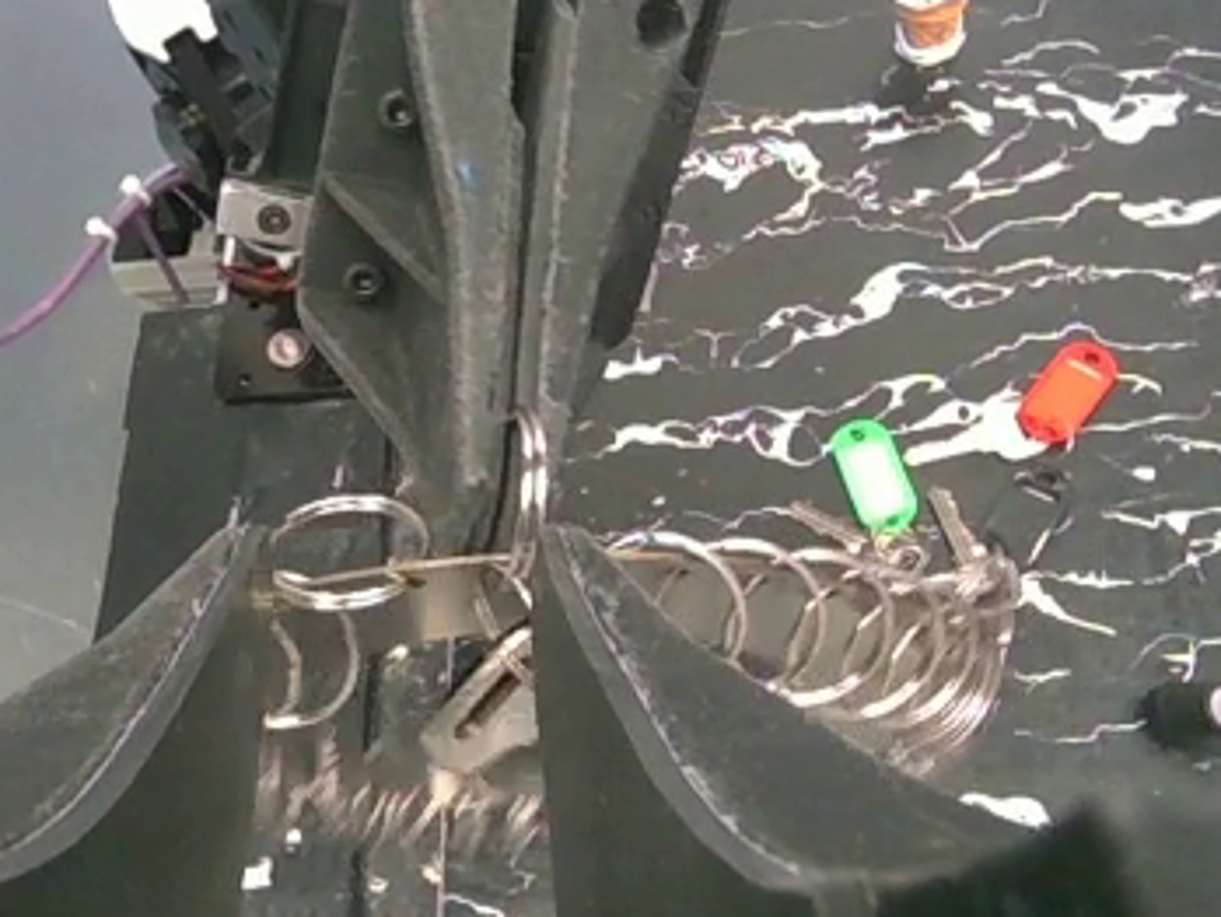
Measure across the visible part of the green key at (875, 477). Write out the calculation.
True size ≈ 4.5 cm
Edge pixels: (854, 425), (896, 529)
Size in the image = sqrt((896 - 854)^2 + (529 - 425)^2) = 112 px
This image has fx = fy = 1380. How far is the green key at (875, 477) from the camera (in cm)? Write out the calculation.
Distance = focal length * true size / size in the image = 1380 * 4.5 / 112 = 55.4 cm
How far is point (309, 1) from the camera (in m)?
0.23
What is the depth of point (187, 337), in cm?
64.1
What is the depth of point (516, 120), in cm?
19.0
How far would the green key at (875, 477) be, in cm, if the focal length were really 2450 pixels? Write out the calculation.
Distance = focal length * true size / size in the image = 2450 * 4.5 / 112 = 98.4 cm
